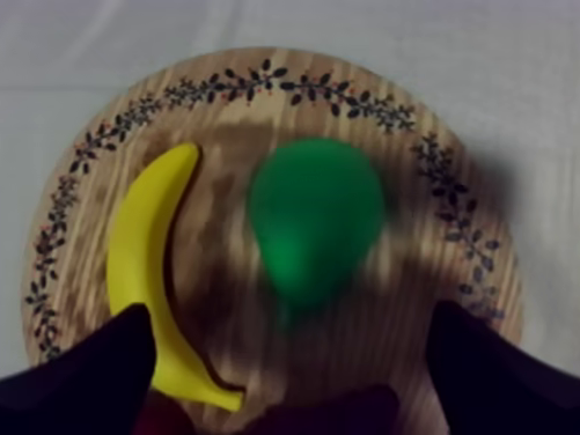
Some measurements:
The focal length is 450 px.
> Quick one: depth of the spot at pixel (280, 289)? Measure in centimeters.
20.9 cm.
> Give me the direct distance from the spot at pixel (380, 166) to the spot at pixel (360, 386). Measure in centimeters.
11.8 cm.
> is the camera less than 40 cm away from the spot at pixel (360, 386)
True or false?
True.
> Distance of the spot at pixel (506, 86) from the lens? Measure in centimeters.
23.8 cm.
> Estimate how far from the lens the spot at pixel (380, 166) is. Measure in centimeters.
23.5 cm.
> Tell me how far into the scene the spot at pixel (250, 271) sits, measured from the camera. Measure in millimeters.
247 mm.
